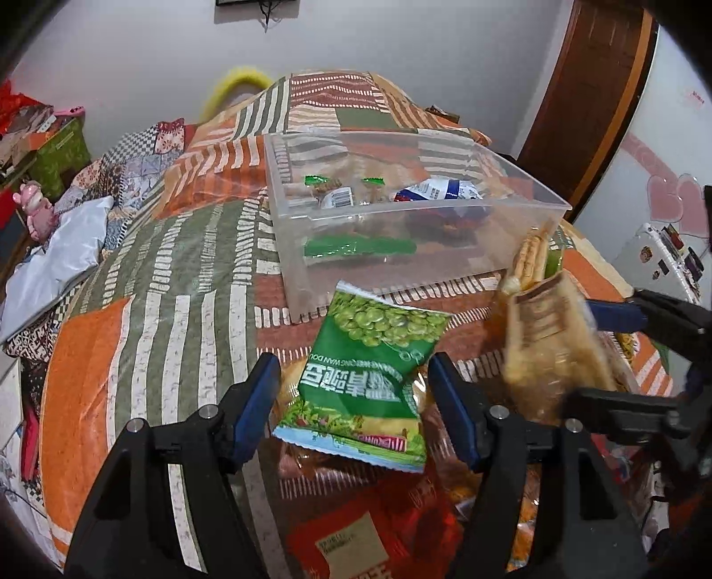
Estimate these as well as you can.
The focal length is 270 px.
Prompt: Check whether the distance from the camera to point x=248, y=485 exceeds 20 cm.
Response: no

